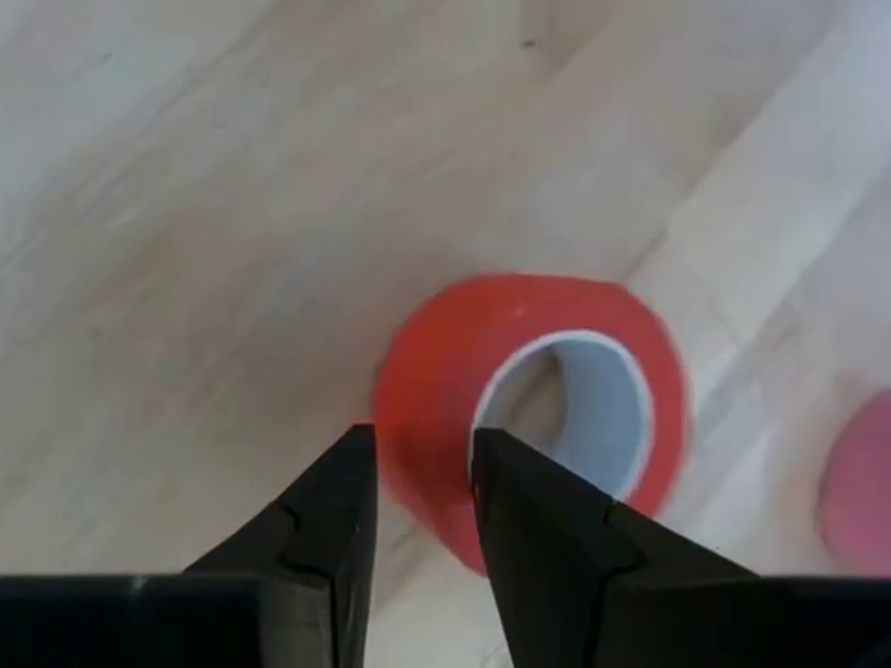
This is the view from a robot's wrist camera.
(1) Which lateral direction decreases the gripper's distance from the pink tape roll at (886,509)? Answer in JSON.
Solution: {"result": "right"}
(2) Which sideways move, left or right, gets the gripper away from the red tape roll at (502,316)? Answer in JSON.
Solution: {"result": "left"}
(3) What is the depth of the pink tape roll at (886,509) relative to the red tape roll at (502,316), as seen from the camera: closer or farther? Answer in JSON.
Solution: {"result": "farther"}
